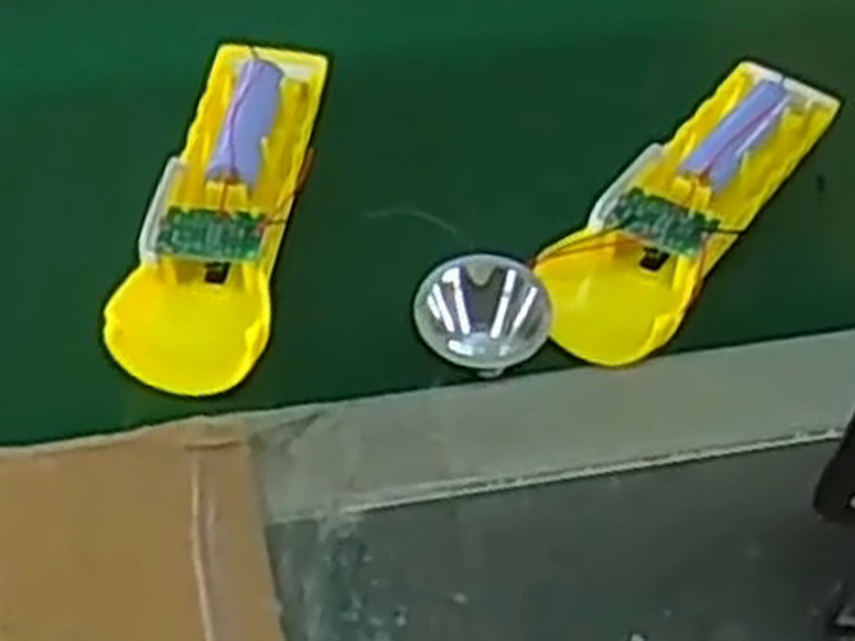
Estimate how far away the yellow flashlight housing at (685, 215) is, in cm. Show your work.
Opposite edges: (559, 349), (823, 90)
Actual size ≈ 12.7 cm
Size in the image = √((823 − 559)² + (349 − 90)²) = 370 px
Focal length ≈ 1380 px
Distance = focal length × actual size ÷ size in the image = 1380 × 12.7 ÷ 370 = 47.4 cm
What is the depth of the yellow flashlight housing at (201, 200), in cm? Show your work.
Opposite edges: (250, 46), (169, 395)
Actual size ≈ 12.2 cm
Size in the image = √((250 − 169)² + (395 − 46)²) = 358 px
Distance = focal length × actual size ÷ size in the image = 1380 × 12.2 ÷ 358 = 47.0 cm
